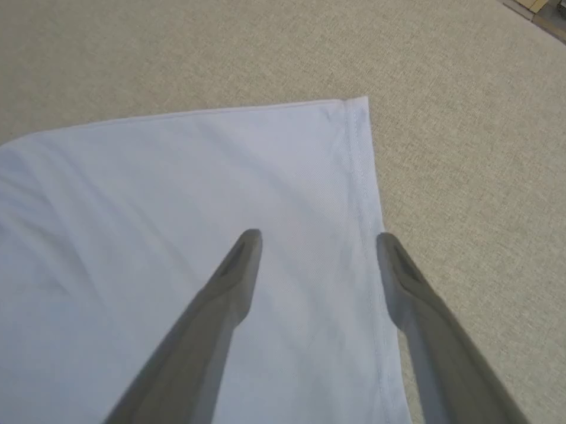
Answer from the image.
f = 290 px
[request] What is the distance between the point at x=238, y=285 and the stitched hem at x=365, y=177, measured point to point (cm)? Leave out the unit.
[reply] 14.6
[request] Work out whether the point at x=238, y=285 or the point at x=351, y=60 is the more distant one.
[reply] point at x=351, y=60
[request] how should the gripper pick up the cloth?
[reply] pinch it gently by an edge
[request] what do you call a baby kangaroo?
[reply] a joey
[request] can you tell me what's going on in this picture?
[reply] two dark gripper fingers are held over a pale bluish-white cloth lying on a beige, carpet-like surface.
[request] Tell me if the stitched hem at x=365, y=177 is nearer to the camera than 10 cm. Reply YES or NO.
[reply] NO
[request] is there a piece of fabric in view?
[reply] yes, there is
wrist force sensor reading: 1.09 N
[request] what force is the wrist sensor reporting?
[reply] 1.09 N
